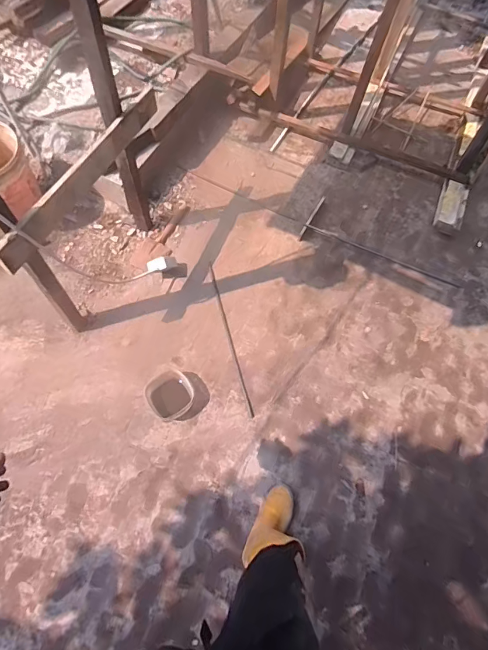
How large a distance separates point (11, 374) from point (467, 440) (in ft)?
5.36

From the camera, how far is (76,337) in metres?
1.51

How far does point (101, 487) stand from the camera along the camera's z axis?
130.1 cm

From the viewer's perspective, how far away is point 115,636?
3.728ft

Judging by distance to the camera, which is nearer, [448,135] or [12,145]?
[12,145]

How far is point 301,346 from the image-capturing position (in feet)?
5.06

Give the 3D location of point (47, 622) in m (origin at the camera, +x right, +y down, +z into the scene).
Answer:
(-0.549, 0.831, 1.145)

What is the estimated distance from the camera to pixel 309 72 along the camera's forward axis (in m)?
2.16

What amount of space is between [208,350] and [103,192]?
868mm

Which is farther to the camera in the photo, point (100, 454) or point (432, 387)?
point (432, 387)

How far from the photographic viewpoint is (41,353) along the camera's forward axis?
1.47 m

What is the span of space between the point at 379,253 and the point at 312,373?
0.65 meters

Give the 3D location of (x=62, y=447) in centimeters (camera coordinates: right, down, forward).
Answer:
(-61.4, 41.0, 134.7)

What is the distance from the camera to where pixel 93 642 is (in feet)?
3.70

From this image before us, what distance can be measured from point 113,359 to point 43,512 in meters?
0.53

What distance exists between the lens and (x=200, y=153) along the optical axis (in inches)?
78.13

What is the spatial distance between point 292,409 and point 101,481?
684mm

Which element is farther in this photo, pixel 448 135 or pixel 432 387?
pixel 448 135

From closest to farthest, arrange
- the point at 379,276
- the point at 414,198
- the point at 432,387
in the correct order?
1. the point at 432,387
2. the point at 379,276
3. the point at 414,198

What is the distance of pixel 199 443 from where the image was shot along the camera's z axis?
1.38 m

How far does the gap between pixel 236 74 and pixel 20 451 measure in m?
1.85

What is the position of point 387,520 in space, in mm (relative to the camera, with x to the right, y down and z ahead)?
(456, 619, 1286)

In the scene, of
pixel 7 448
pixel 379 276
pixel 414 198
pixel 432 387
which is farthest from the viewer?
pixel 414 198
